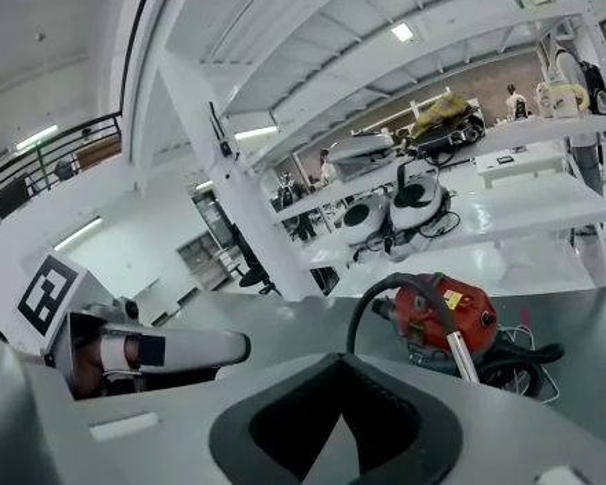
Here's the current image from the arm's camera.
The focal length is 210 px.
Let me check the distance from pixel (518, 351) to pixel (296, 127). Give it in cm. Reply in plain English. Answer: The distance separating pixel (518, 351) and pixel (296, 127) is roughly 127.7 cm.
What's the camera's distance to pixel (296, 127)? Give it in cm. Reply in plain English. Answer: Pixel (296, 127) is at a depth of 101.7 cm.
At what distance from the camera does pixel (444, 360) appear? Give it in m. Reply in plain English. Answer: Along the camera's viewing axis, pixel (444, 360) is 0.398 m out.
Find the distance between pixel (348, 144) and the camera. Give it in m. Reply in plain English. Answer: The distance from the camera to pixel (348, 144) is 1.170 m.
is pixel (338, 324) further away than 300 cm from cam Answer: no
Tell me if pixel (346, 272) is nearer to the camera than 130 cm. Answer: no
